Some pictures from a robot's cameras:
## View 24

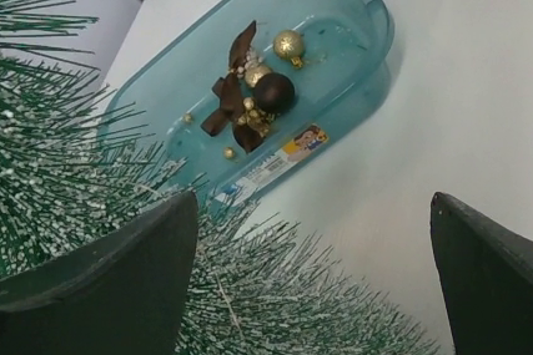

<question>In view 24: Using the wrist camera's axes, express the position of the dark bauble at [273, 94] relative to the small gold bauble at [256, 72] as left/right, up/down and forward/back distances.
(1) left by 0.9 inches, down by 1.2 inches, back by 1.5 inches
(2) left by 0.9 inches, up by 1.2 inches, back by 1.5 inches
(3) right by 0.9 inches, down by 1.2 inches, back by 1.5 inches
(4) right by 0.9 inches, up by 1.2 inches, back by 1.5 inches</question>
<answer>(3)</answer>
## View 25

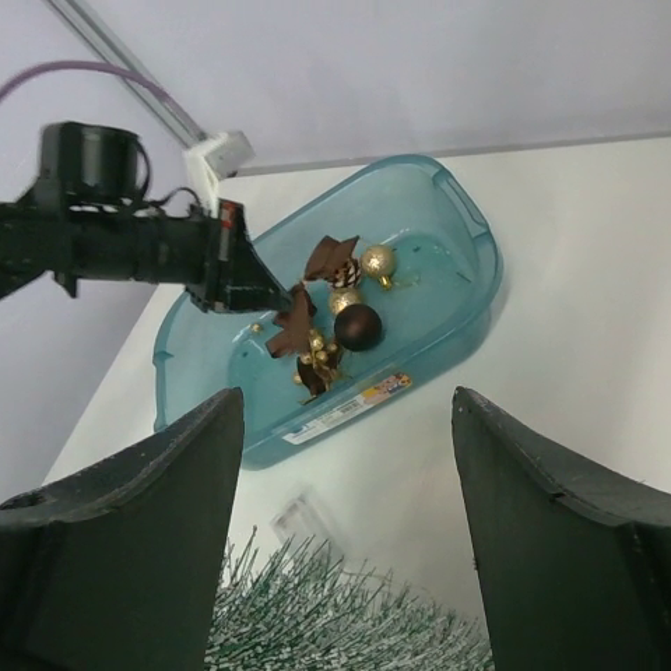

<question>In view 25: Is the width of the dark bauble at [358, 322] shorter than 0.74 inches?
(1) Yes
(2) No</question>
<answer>(2)</answer>
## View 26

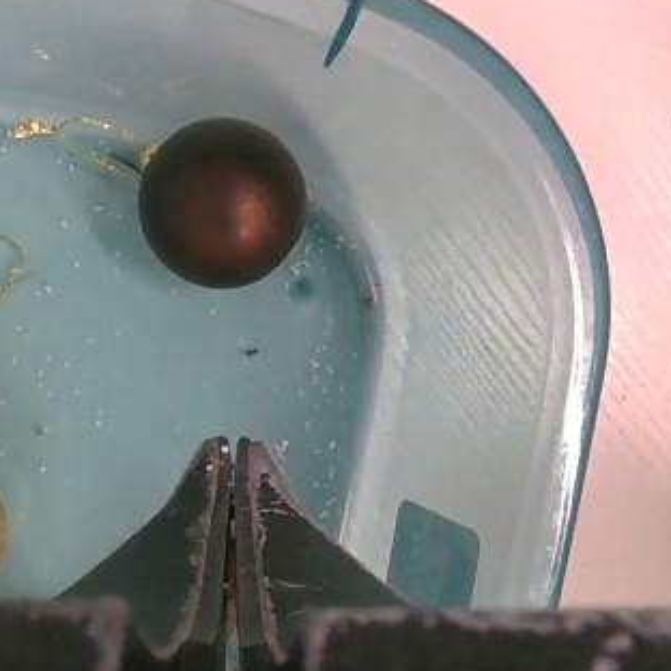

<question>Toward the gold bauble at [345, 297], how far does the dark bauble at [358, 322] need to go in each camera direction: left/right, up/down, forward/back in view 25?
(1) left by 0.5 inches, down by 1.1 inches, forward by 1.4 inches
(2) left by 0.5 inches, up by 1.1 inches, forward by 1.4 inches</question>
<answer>(2)</answer>
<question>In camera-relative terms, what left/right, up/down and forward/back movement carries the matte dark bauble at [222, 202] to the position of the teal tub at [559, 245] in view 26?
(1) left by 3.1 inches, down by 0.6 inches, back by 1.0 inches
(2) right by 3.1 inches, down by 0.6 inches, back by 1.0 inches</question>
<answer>(2)</answer>
